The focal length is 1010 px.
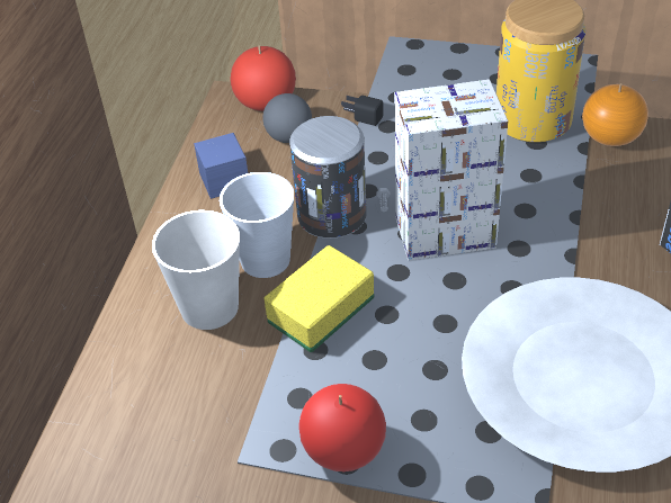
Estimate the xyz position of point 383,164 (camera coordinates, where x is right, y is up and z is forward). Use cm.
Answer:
(5.4, 9.7, 113.5)

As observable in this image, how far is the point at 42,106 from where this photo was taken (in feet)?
3.890

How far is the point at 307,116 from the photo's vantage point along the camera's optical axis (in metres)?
1.146

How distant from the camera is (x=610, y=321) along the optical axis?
95.3 centimetres

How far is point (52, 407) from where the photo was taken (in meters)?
1.308

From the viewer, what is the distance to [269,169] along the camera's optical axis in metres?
1.143

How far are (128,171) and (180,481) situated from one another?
1653 millimetres

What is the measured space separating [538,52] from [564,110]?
92 millimetres

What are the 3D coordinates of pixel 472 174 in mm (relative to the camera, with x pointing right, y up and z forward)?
(129, 72, 958)

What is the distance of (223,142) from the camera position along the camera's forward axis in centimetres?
110.8

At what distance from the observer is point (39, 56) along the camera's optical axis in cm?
116.6

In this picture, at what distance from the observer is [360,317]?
0.979 metres

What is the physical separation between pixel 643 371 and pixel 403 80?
0.497 metres

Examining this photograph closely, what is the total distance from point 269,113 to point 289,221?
203 mm

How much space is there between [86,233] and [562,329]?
0.682 metres

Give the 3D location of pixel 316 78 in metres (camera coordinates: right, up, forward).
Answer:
(-0.031, 0.285, 1.659)

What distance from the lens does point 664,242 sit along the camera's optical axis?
1.022 metres
